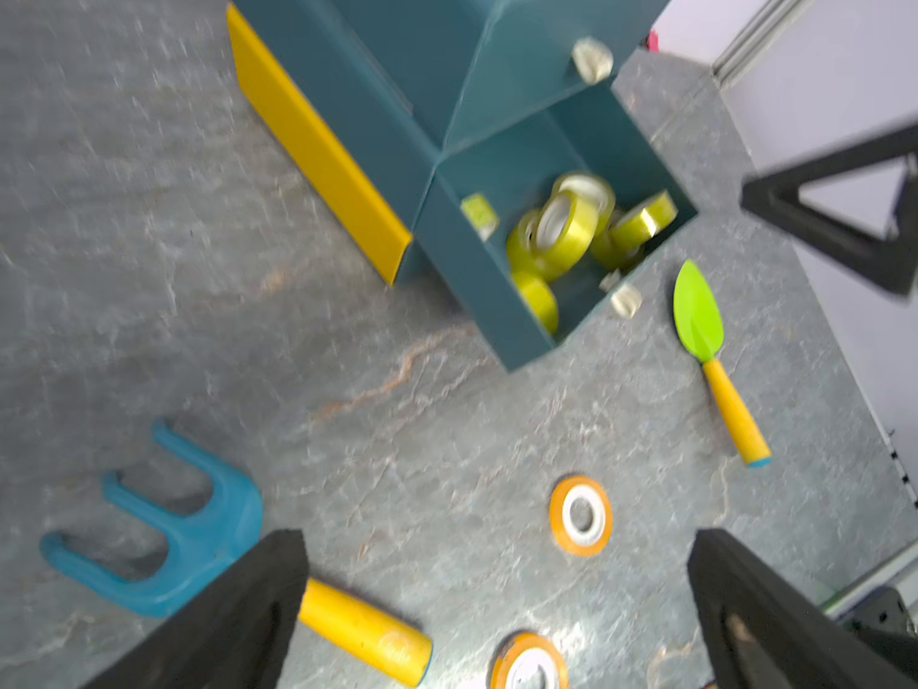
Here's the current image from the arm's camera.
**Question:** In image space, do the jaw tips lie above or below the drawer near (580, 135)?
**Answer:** below

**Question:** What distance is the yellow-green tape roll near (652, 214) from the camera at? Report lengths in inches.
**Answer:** 11.3 inches

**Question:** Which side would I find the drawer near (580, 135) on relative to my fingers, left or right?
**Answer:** right

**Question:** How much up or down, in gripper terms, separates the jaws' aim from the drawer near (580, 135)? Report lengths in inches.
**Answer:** 2.4 inches up

